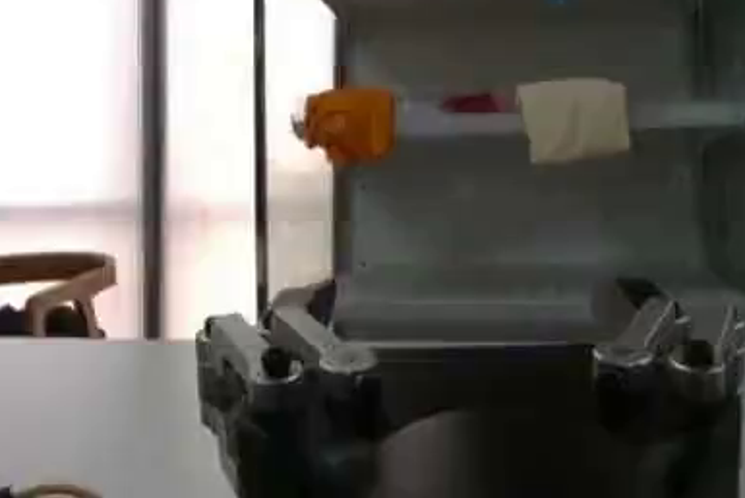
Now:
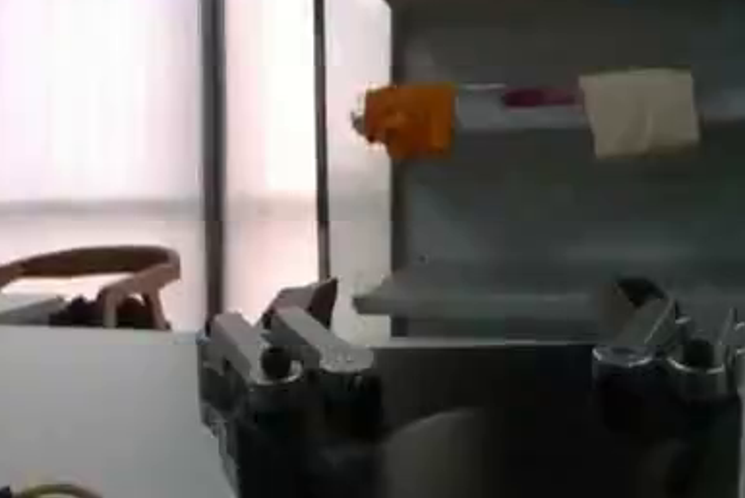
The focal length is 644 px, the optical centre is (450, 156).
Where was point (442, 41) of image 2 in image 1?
[384, 47]
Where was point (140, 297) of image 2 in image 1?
[72, 305]
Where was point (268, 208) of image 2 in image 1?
[207, 213]
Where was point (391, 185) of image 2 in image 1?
[332, 189]
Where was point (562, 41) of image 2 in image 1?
[502, 49]
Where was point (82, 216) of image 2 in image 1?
[9, 221]
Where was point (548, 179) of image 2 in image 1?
[488, 184]
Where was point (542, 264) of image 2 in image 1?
[482, 267]
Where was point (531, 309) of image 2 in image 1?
[468, 311]
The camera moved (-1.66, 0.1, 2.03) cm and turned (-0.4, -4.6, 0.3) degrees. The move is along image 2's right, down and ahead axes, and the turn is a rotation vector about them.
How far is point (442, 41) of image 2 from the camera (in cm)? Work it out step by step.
In image 1: (384, 47)
Lens distortion: small
With the camera's turn undone = (384, 47) rotated by (0.4, 4.6, -0.3) degrees = (435, 43)
Parallax in x = 435 - 442 = -7 px, too small to triangulate
Depth ≈ 168.5 cm
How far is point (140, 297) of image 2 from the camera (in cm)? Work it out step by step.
In image 1: (72, 305)
Lens distortion: small
With the camera's turn undone = (72, 305) rotated by (0.4, 4.6, -0.3) degrees = (140, 296)
Parallax in y = 296 - 297 = -1 px, too small to triangulate
Depth ≈ 177.7 cm
